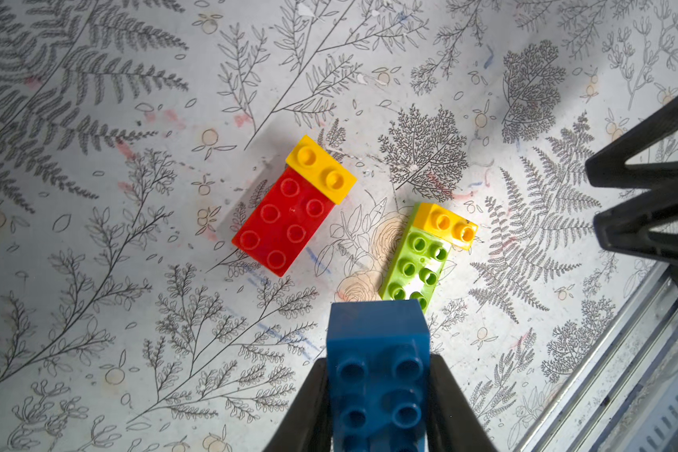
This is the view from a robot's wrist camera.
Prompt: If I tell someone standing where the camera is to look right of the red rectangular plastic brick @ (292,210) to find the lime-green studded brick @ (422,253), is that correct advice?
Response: yes

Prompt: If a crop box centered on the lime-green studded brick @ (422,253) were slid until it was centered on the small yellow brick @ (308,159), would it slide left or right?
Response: left

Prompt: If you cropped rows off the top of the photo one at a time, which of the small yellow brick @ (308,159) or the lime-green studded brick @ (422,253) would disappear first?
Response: the small yellow brick

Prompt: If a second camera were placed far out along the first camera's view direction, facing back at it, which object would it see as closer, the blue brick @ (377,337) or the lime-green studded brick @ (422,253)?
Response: the lime-green studded brick

